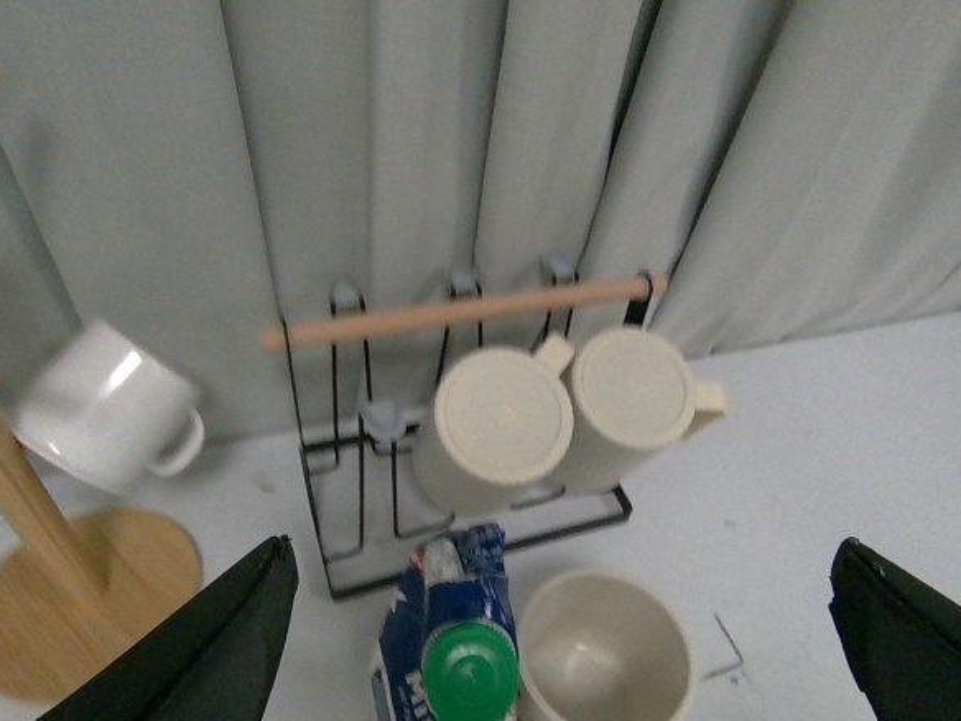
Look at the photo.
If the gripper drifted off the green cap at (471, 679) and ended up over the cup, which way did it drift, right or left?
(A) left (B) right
(A)
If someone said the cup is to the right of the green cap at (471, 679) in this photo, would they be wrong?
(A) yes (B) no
(A)
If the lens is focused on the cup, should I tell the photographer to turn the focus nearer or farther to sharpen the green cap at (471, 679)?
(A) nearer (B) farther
(A)
